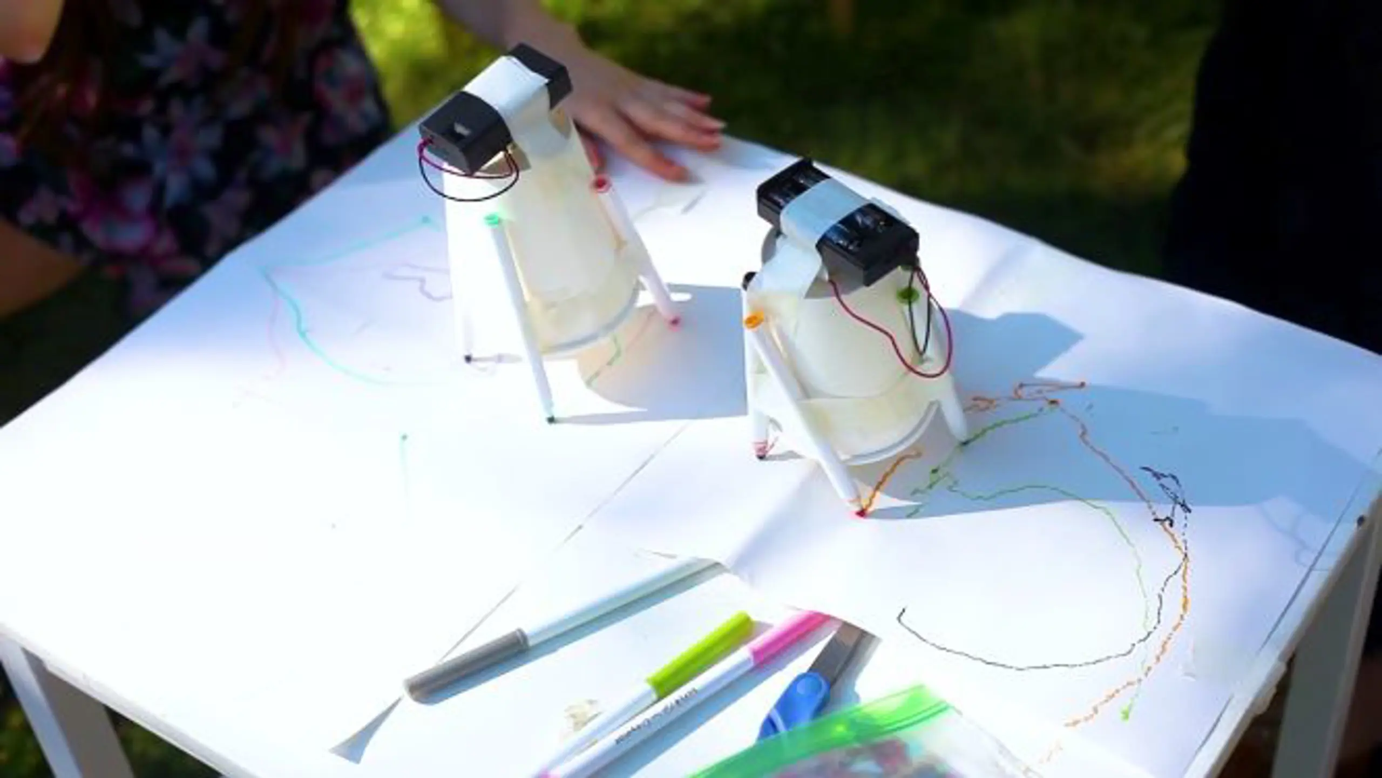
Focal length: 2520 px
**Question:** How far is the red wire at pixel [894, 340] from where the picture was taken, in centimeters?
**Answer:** Around 102.5cm.

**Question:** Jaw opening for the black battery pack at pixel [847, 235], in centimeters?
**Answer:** 2.8cm or so.

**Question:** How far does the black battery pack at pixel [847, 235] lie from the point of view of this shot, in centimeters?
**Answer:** Close to 99.4cm.

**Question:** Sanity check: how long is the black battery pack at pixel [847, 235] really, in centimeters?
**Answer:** 6.8cm.

